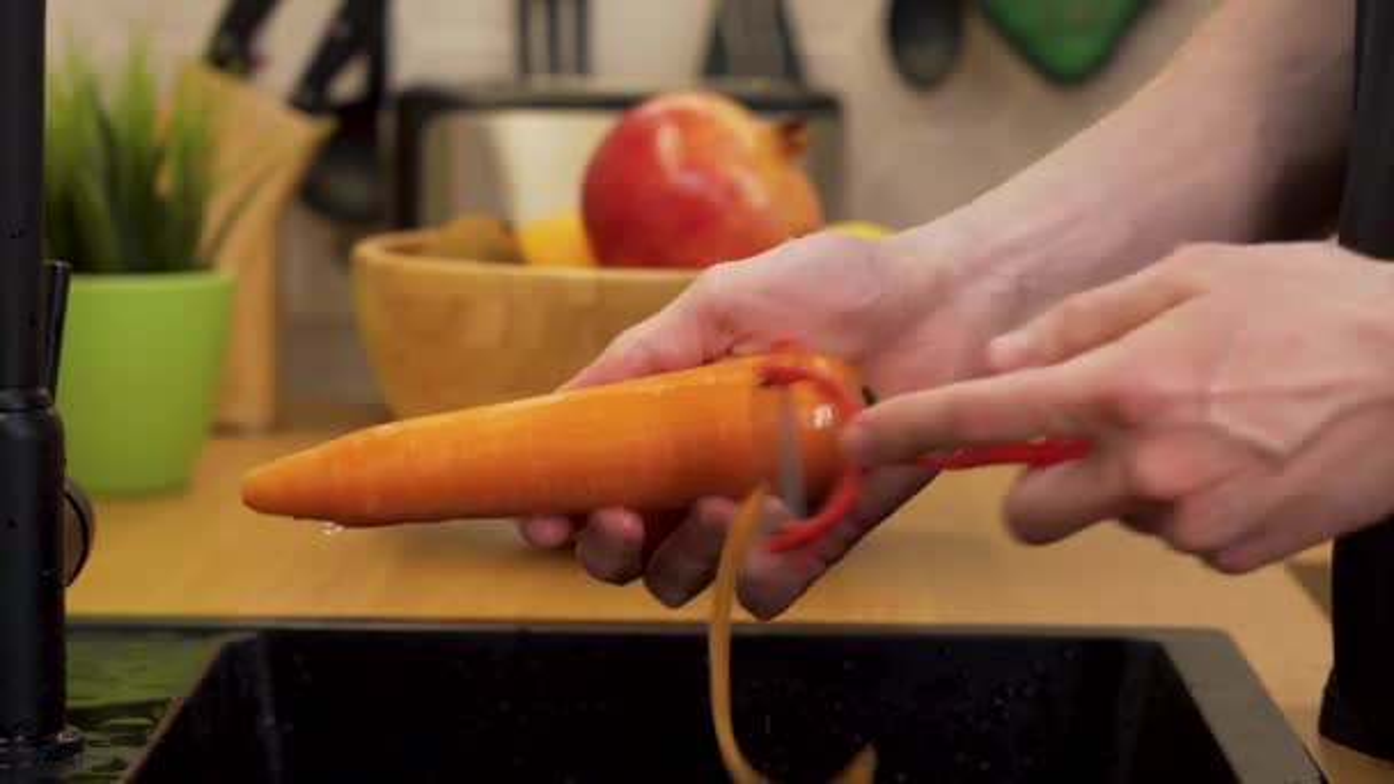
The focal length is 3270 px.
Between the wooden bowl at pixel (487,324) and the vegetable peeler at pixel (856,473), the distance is 0.48 m.
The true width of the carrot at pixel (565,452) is 0.04 m.
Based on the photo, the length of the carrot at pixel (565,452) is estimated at 0.21 m.
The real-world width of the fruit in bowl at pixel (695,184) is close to 0.10 m.
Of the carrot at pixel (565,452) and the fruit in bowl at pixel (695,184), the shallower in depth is the carrot.
